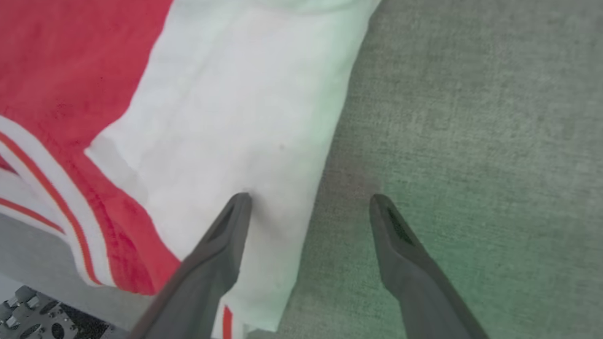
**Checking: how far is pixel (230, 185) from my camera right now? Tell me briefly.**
Along the camera's viewing axis, pixel (230, 185) is 11cm out.

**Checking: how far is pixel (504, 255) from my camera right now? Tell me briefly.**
Along the camera's viewing axis, pixel (504, 255) is 9cm out.

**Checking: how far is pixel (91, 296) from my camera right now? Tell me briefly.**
Along the camera's viewing axis, pixel (91, 296) is 16cm out.

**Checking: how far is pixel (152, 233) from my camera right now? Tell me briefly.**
Along the camera's viewing axis, pixel (152, 233) is 12cm out.

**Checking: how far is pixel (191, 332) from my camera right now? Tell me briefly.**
Along the camera's viewing axis, pixel (191, 332) is 6cm out.

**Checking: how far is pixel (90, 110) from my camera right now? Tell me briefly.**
Along the camera's viewing axis, pixel (90, 110) is 13cm out.

